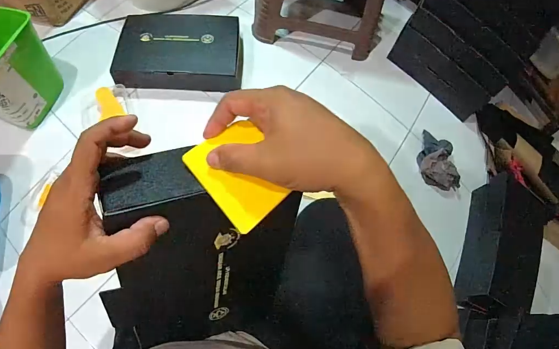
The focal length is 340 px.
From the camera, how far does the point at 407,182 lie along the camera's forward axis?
804 mm

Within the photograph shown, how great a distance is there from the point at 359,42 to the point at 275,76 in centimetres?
26.9

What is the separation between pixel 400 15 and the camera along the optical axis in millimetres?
1011

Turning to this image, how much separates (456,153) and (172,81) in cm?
77.8

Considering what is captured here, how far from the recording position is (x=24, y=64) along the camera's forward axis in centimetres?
54.0

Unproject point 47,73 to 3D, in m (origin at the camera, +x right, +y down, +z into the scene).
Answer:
(-0.538, -0.256, 0.641)

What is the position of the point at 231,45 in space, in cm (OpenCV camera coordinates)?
(-10.3, -30.9, 76.5)

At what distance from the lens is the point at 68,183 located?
23.0 centimetres

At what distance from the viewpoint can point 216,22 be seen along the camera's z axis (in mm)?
777

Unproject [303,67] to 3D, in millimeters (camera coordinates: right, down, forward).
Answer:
(72, -277, 859)

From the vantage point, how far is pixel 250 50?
84.2 cm

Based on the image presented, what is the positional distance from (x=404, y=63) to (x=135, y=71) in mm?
727

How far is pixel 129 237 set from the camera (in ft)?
0.810

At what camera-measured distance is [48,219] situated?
23.0cm

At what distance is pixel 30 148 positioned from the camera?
2.120 ft
